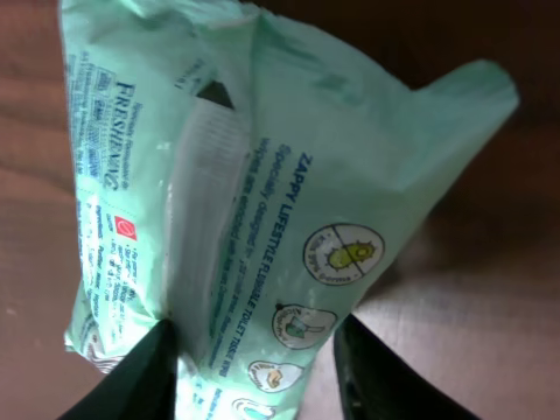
| est. distance pixel column 186, row 361 to pixel column 540, row 382 (centimetres) | 8.7 |
| pixel column 222, row 153 depth value (centimetres) | 6.6 |
| camera range to pixel column 340, row 138 (centimetres) | 6.5 |
| pixel column 447, row 365 observed depth (centimetres) | 10.4 |
| farthest of pixel column 162, row 375 and pixel column 70, row 387 | pixel column 70, row 387 |
| pixel column 540, row 382 observed depth (centimetres) | 9.9 |
